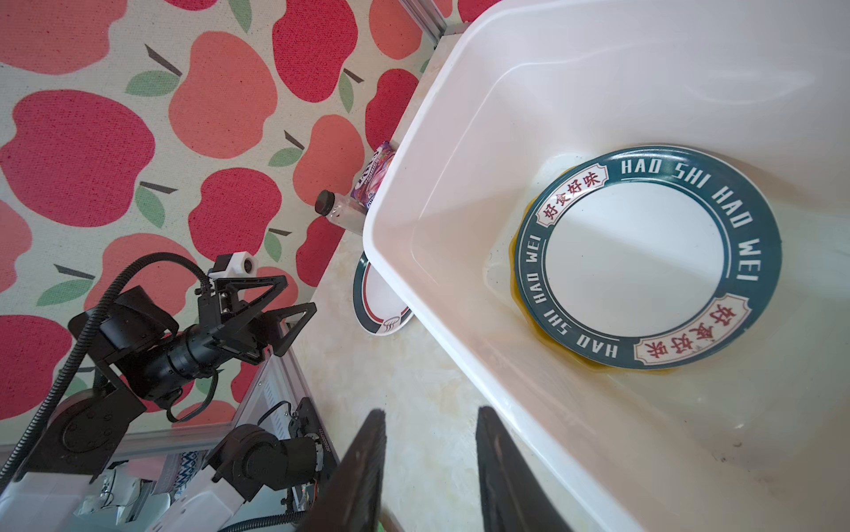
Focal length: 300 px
gripper advance to level with the lettered dark-rimmed plate seen at (647, 256): 16.6cm.
lateral correction for the lettered dark-rimmed plate seen at (647, 256): Right.
